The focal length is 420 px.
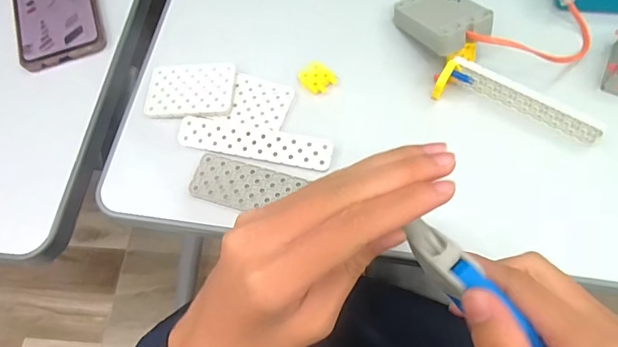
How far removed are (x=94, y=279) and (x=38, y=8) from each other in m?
0.78

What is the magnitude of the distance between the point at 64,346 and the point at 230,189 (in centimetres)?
79.7

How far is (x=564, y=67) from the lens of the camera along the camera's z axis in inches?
14.10

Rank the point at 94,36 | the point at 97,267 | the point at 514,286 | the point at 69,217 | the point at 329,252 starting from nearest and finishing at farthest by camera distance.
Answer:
the point at 329,252 → the point at 514,286 → the point at 69,217 → the point at 94,36 → the point at 97,267

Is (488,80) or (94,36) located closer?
(488,80)

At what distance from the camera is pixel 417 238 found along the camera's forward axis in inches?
8.02

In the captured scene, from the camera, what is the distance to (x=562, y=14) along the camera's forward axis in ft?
1.26

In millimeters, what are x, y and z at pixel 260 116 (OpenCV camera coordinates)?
(-41, -48, 352)

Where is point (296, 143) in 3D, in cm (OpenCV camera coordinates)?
(-1.0, -2.4, 33.7)

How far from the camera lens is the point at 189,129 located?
0.34 m

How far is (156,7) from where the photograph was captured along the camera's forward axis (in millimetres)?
431

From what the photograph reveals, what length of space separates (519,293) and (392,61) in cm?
24.0

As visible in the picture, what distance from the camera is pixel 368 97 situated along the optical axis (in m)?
0.36

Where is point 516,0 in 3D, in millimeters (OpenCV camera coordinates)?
(196, -163, 397)

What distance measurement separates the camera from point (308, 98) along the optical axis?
0.36 meters

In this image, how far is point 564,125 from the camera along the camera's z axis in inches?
12.98

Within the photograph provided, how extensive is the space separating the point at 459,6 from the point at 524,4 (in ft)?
0.30

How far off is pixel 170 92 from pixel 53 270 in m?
0.82

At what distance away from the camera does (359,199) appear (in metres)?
0.17

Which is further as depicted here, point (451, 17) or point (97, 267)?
point (97, 267)

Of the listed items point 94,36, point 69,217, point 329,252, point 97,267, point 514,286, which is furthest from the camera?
point 97,267

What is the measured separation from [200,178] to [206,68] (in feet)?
0.34

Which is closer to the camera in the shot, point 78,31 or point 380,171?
point 380,171
